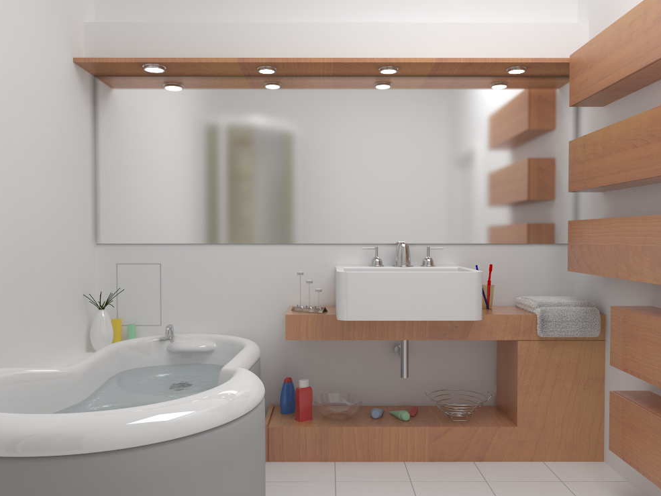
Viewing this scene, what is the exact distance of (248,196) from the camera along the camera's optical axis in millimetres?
3170

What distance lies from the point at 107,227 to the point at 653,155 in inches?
101

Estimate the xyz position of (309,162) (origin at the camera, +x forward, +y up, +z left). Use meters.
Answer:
(3.17, 0.45, 0.11)

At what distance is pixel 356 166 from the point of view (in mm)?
3169

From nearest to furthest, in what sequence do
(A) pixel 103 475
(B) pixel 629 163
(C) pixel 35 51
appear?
(A) pixel 103 475
(B) pixel 629 163
(C) pixel 35 51

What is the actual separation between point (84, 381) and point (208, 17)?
6.40ft

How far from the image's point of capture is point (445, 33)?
3.03 metres

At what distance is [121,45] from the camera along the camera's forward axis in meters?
3.02

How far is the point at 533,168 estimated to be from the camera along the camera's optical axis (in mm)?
3171

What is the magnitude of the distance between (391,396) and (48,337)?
172cm

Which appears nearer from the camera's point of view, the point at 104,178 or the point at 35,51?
the point at 35,51

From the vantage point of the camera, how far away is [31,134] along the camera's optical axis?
249 cm

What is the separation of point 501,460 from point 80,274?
2.25m

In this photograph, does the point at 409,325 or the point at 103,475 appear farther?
the point at 409,325

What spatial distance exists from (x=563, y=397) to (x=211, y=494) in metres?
1.93

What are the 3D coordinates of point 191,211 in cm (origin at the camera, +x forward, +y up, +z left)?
(317, 19, 74)

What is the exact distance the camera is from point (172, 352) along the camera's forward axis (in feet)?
10.0

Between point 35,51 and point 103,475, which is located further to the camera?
point 35,51

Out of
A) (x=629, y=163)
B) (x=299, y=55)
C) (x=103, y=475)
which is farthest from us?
(x=299, y=55)

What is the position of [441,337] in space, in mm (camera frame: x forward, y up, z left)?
(2836, -426, -528)

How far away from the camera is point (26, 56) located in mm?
2446

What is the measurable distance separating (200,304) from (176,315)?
144 mm

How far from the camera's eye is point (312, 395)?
296 centimetres
